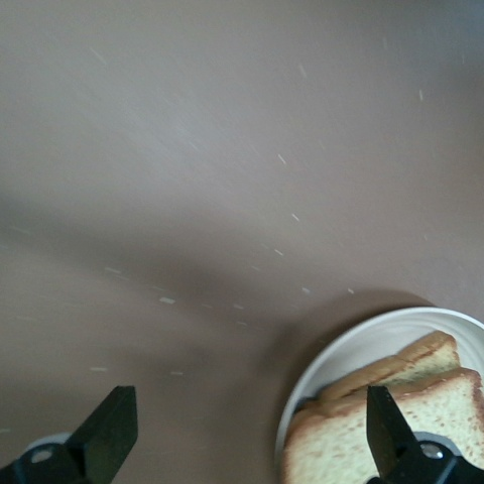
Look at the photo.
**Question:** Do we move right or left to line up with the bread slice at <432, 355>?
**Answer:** Right, no doubt.

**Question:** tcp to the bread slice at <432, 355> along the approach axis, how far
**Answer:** Estimated 12.1 centimetres.

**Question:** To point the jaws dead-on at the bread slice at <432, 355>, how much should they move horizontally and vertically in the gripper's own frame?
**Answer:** It's 12.4 centimetres right and 2.9 centimetres down in the gripper's frame.

